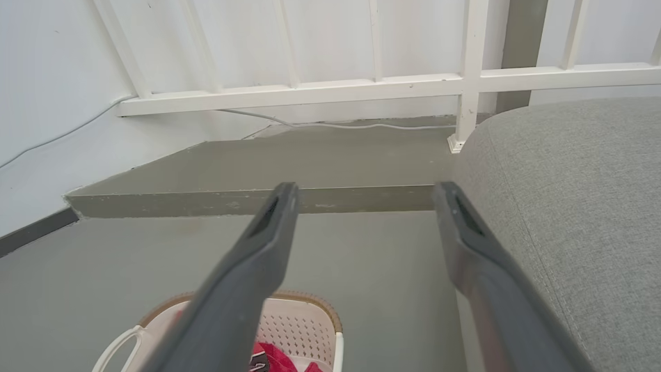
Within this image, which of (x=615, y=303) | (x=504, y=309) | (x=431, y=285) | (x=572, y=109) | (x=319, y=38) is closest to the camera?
(x=504, y=309)

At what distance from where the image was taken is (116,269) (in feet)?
2.527

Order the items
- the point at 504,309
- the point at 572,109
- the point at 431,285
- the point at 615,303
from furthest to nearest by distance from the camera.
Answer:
the point at 431,285
the point at 572,109
the point at 615,303
the point at 504,309

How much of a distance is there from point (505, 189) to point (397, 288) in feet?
1.118

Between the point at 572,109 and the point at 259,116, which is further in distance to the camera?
the point at 259,116

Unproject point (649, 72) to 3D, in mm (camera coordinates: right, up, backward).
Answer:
(656, 231, -628)

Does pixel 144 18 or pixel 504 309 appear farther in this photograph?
pixel 144 18

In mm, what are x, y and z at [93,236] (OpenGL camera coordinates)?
(-581, -123, -876)

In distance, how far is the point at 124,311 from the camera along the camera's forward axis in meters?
0.680

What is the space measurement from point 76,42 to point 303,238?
26.25 inches

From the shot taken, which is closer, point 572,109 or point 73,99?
point 572,109

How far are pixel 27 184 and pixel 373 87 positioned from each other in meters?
0.849

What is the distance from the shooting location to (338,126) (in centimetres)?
99.6

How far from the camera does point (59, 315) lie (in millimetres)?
695

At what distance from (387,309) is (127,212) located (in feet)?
2.305

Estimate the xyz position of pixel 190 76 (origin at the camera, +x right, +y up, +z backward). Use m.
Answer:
(-0.380, 0.298, -0.941)

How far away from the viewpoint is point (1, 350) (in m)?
0.651

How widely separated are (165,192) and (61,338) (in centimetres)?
34.1

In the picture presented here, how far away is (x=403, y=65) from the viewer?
955 millimetres

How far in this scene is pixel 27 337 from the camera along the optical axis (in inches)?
26.20

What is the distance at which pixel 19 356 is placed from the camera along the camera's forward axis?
2.082 ft

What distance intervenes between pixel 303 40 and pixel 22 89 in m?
0.656

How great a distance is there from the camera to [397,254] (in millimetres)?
678
